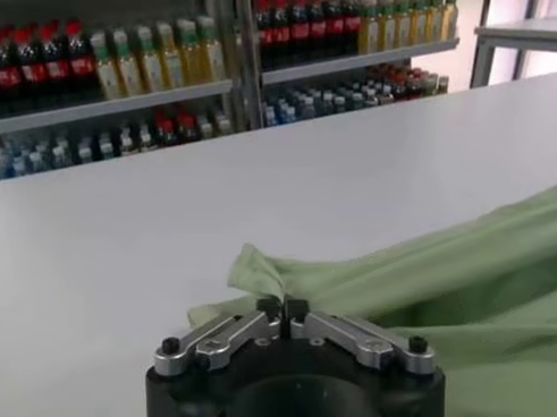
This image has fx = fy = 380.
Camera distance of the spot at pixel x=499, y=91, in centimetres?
66.7

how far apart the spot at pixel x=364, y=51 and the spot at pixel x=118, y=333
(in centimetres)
150.4

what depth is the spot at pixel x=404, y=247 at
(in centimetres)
29.5

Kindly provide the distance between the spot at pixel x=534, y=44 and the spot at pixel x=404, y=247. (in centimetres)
136.5

